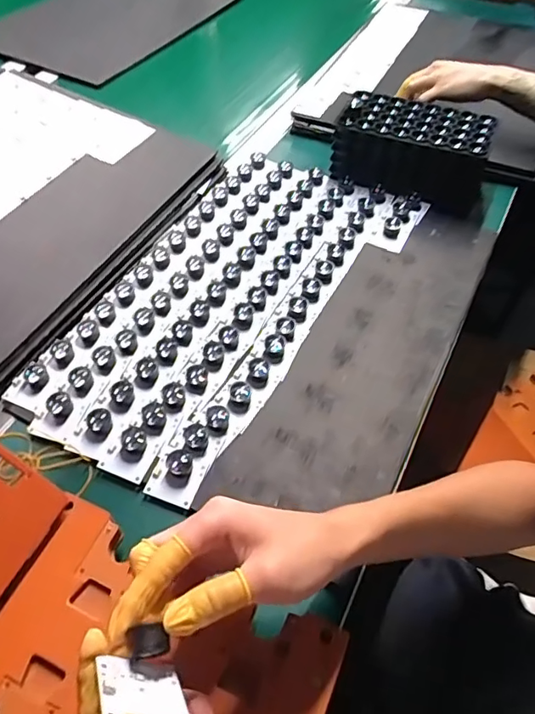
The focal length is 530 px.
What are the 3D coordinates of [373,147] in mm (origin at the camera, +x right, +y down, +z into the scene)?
(133, -262, 665)

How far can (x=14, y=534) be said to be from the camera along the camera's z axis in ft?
1.268

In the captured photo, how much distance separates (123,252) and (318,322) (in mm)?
244

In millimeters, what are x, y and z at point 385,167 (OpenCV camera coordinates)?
(152, -246, 687)

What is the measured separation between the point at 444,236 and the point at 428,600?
411 millimetres

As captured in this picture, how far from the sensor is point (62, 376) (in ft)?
1.731

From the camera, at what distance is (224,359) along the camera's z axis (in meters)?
0.542

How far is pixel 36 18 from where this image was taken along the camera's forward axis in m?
1.353

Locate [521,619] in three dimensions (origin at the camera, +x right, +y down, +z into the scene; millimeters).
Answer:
(248, 255, 517)

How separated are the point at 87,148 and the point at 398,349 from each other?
477 mm

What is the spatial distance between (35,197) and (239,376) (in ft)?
1.160

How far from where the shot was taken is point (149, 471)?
1.541 feet

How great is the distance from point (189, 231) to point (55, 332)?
205 millimetres

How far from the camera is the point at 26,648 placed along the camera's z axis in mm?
364

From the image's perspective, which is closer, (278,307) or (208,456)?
(208,456)

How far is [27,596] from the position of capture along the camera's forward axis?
382 mm

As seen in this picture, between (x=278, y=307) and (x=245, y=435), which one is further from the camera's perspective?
(x=278, y=307)

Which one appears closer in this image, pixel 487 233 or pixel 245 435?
pixel 245 435

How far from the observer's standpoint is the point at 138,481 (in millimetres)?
463

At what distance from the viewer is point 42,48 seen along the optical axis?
142.2 cm

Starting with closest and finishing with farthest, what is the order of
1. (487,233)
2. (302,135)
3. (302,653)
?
(302,653), (487,233), (302,135)

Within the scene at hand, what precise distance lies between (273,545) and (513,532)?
221 mm

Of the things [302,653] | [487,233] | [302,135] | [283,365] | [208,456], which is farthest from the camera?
[302,135]
